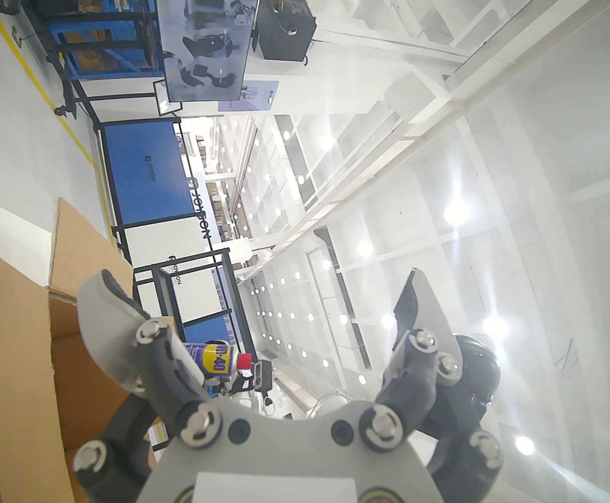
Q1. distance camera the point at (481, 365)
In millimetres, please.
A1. 578 millimetres

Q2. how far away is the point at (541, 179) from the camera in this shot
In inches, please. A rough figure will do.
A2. 98 inches

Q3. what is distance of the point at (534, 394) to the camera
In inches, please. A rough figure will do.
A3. 106 inches

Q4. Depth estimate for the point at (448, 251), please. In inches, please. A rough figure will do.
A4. 141 inches

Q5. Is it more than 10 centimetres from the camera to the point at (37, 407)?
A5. Yes

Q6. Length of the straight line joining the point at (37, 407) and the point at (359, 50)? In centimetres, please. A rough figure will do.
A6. 424 centimetres

